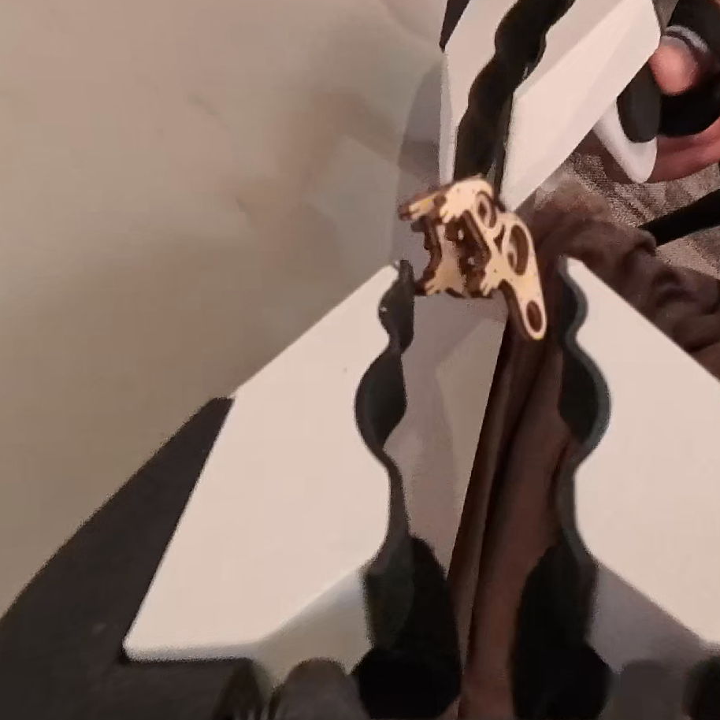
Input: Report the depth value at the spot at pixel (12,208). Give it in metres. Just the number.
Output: 0.175
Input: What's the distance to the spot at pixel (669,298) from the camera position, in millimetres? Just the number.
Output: 354
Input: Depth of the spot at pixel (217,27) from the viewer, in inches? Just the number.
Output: 8.3
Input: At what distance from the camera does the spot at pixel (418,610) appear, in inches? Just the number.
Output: 8.0
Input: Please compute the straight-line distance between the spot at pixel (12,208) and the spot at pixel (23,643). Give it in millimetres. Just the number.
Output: 131
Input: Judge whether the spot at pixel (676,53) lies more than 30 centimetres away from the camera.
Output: No.
